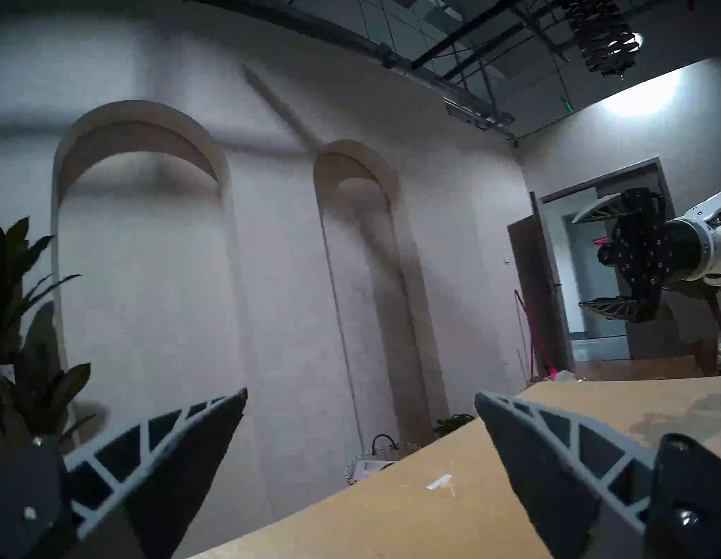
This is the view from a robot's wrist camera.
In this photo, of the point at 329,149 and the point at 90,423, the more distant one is the point at 329,149.
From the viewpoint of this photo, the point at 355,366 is 2.1 metres away.
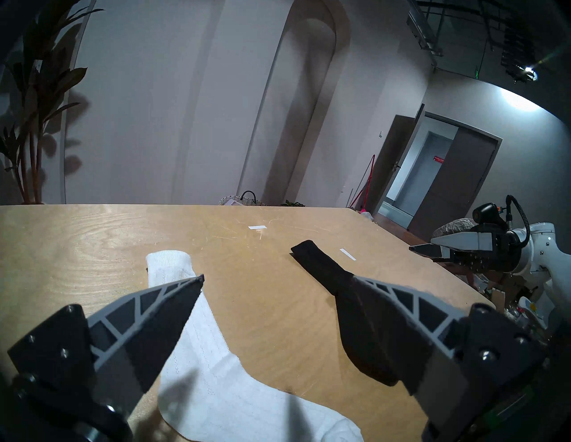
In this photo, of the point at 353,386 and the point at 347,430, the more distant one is the point at 353,386.
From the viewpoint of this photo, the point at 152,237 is 0.3 metres away.
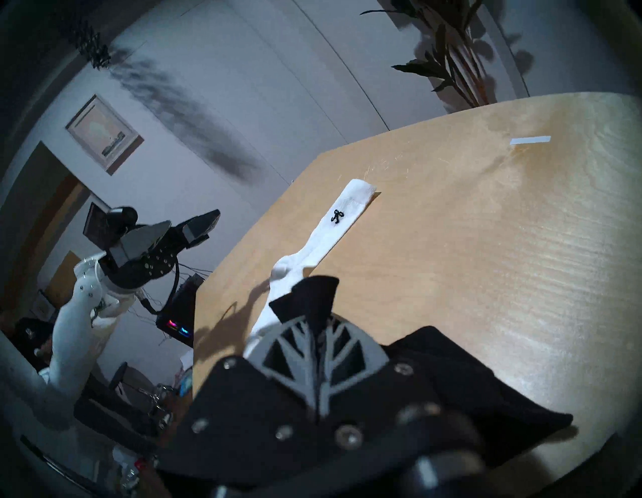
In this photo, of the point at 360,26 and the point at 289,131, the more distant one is the point at 289,131.
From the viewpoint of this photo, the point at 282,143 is 2.3 metres away.
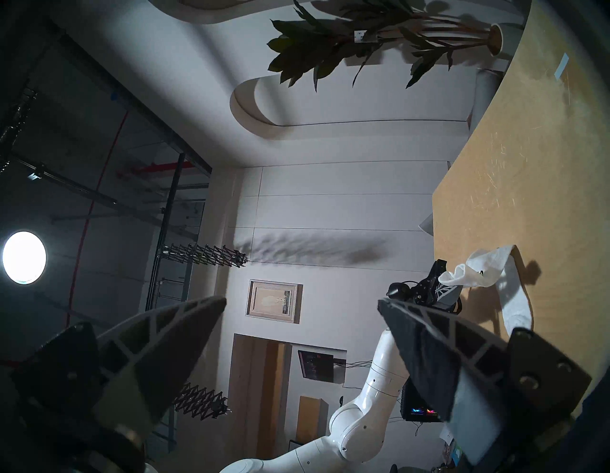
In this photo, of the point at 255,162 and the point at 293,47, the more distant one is the point at 255,162.
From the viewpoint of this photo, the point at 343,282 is 2.3 metres away.
